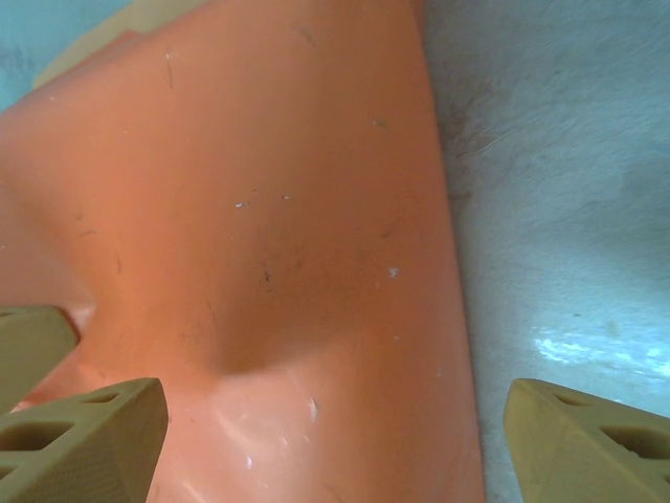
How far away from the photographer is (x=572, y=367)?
13.3cm

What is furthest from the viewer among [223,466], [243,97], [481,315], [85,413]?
[481,315]

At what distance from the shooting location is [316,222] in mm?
103

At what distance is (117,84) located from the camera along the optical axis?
0.112m

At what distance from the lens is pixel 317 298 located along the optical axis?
10.5 centimetres

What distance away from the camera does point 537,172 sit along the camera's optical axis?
123mm

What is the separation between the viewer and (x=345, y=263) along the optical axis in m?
0.104

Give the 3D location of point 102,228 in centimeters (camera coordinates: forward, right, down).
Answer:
(12.2, -6.8, -0.6)

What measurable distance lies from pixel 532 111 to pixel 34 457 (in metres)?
0.138

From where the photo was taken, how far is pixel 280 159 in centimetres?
10.1

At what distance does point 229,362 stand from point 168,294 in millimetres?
26

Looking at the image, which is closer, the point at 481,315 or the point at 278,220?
the point at 278,220

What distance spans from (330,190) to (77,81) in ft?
0.268

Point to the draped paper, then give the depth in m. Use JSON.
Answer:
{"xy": [272, 241], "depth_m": 0.105}

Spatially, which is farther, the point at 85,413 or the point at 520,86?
the point at 520,86

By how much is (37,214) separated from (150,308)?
5.0 centimetres

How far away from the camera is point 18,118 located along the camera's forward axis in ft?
0.411

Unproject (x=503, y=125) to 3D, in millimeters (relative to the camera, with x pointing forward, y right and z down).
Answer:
(126, 52, -38)
